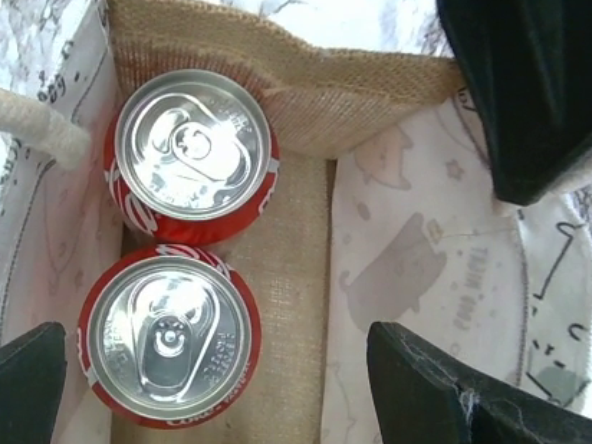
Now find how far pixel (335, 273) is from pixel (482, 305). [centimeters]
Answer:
Close to 11.3 cm.
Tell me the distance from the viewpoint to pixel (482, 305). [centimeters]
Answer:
I'd say 20.6 cm.
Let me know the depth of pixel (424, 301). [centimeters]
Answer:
Approximately 24.1 cm.
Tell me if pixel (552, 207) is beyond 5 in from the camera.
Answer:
yes
